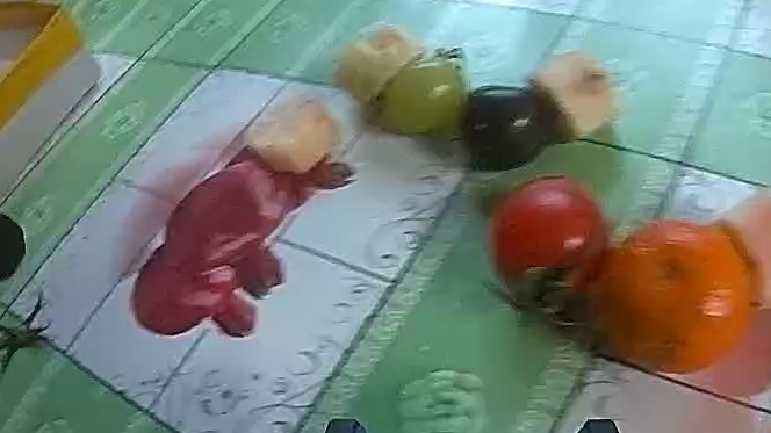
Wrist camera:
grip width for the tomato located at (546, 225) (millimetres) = 29
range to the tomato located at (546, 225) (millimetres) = 172
